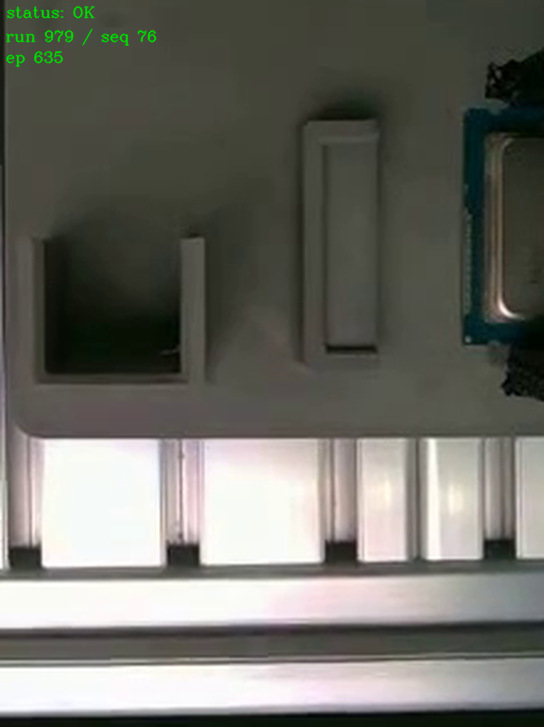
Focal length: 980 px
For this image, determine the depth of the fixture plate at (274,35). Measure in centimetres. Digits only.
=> 23.3
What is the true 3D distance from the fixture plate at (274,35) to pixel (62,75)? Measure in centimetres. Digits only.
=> 5.3
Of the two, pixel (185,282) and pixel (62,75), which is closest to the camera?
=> pixel (185,282)
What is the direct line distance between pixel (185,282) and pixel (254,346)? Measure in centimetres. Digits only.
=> 4.5
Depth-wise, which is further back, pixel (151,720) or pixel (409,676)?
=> pixel (151,720)
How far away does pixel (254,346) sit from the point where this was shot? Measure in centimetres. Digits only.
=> 23.9
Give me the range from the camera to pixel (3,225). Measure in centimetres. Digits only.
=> 23.9
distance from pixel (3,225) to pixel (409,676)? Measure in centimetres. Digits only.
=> 15.3
